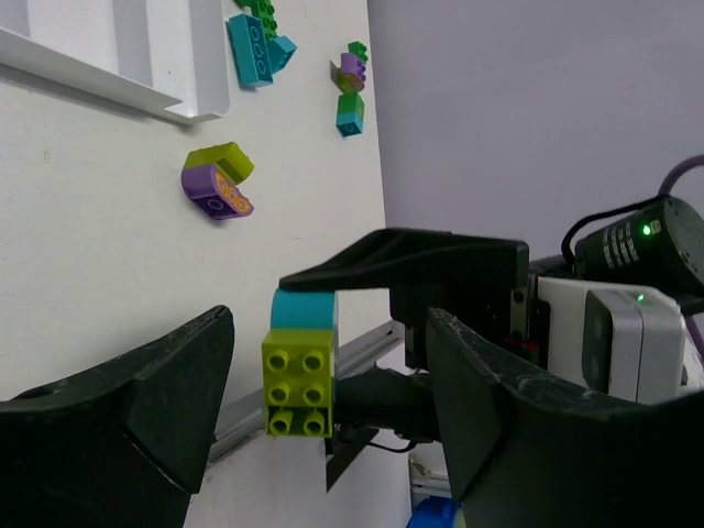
What margin of depth does the spot at pixel (365, 501) have over the spot at pixel (260, 80), in meters? Round it.
Answer: The spot at pixel (365, 501) is 0.24 m farther back.
I'd like the distance from the camera to the spot at pixel (113, 267). Measure in meters. Round it.
Answer: The depth is 0.30 m.
Depth estimate for the spot at pixel (593, 347), please. Measure in meters. Round it.
Answer: Maybe 0.17 m.
Find the depth of the spot at pixel (266, 210). Measure in meters. Round it.
Answer: Around 0.47 m.
In this picture, how far from the camera is the spot at pixel (457, 450), in meters? Round it.
Answer: Estimated at 0.11 m.
How far does the spot at pixel (260, 311) lie from the point of view of this shot, in meters? Round it.
Answer: The spot at pixel (260, 311) sits about 0.45 m away.
How much distance lies between the spot at pixel (260, 311) and the spot at pixel (266, 210), point to point, in meters? Round it.
Answer: Just about 0.11 m.
